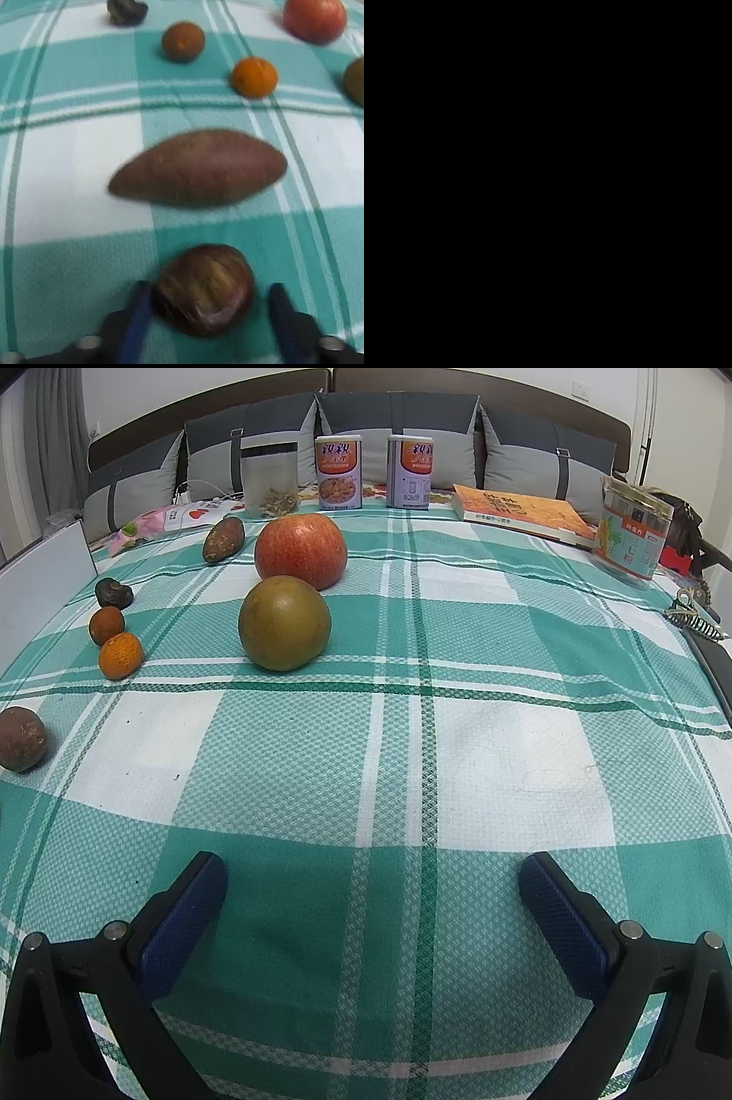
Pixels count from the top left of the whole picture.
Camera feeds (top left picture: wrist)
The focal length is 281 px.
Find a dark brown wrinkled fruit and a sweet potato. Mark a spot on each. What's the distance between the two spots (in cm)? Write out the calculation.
Dark brown wrinkled fruit: pixel (205, 288), depth: about 10.9 cm
Sweet potato: pixel (198, 169), depth: about 12.1 cm
Gap in the image plane: about 4.9 cm
Depth gap = 12.1 - 10.9 = 1.2 cm
Straight-line distance = sqrt(gap in the image plane^2 + depth gap^2) = sqrt(4.9^2 + 1.2^2) = 5.0 cm
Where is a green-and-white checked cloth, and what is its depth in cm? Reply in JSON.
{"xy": [66, 234], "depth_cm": 12.8}
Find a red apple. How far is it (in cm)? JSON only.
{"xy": [314, 15], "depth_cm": 20.4}
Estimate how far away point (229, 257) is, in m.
0.116
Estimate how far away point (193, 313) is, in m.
0.106
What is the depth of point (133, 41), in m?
0.190
